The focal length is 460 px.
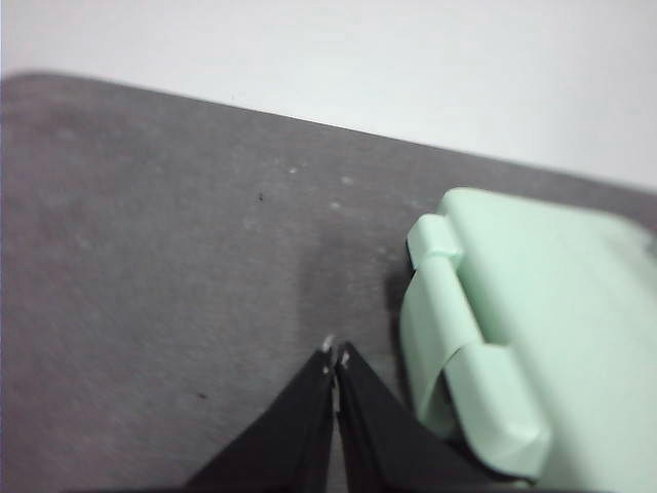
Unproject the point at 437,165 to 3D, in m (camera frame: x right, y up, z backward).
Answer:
(0.141, 0.113, -0.647)

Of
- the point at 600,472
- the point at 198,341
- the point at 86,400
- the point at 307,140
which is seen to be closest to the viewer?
the point at 600,472

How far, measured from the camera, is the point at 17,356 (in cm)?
24.8

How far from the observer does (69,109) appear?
0.537 m

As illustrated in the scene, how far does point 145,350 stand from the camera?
10.61 inches

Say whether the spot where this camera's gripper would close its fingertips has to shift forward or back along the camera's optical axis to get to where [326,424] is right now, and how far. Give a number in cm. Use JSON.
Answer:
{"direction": "back", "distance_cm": 3.2}

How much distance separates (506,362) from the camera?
206 mm

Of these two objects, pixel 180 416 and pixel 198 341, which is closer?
pixel 180 416

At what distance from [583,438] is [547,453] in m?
0.015

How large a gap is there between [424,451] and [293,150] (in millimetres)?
533

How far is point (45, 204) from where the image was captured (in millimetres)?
368

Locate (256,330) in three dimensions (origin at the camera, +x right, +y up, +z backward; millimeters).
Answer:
(-52, -54, -303)

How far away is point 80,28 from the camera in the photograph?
2.013ft

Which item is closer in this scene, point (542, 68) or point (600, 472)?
point (600, 472)

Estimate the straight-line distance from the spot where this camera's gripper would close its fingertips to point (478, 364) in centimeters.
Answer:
9.9

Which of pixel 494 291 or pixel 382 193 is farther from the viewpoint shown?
pixel 382 193

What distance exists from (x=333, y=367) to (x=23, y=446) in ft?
0.608

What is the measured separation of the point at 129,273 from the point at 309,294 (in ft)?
0.412

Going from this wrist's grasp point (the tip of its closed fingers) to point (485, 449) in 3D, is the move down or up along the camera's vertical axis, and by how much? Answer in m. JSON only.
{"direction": "down", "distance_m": 0.052}

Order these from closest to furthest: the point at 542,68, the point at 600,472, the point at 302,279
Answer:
the point at 600,472
the point at 302,279
the point at 542,68

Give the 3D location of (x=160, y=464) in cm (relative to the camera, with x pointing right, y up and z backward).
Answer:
(-8.1, -10.1, -21.6)

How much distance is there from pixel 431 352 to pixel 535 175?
553mm

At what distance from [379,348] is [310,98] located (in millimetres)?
467

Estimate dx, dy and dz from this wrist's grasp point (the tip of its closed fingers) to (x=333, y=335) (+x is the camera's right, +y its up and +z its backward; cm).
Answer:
(-0.2, -3.3, -18.2)

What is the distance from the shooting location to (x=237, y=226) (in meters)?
0.403

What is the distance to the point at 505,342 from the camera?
21.9cm

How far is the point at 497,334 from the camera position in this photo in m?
0.226
